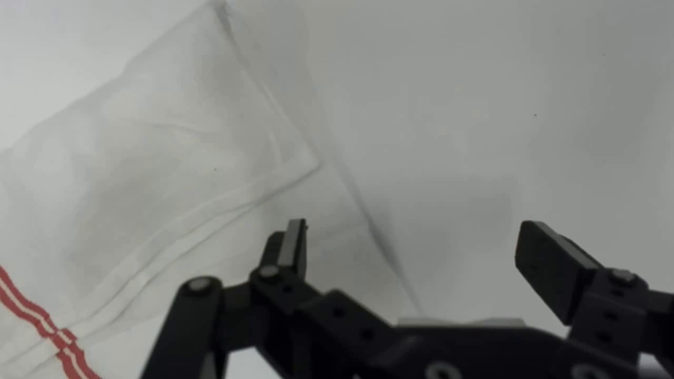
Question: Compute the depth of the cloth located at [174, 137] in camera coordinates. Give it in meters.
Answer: 0.231 meters

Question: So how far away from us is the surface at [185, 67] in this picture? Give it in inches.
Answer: 8.5 inches

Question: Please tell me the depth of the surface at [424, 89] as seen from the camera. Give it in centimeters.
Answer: 20.9 centimeters

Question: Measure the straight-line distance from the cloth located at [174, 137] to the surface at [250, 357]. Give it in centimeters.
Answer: 17.0 centimeters

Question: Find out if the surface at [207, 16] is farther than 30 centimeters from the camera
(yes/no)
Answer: no

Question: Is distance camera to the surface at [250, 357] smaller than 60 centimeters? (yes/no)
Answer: yes

